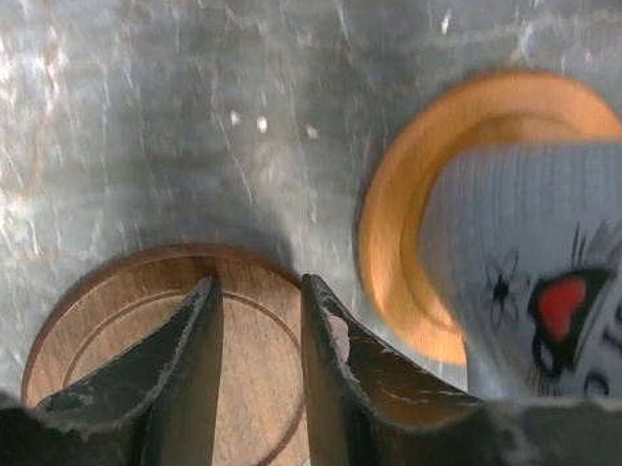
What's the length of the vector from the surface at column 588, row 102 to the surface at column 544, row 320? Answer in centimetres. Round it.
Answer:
Looks like 9 cm.
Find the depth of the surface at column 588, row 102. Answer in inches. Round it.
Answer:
The camera is 7 in from the surface at column 588, row 102.
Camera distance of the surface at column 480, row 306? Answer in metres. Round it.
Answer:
Roughly 0.12 m.
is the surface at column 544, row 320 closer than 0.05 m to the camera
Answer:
no
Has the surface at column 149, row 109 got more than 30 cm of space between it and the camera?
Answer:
no
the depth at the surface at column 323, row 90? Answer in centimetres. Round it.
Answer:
It's roughly 15 cm from the lens.
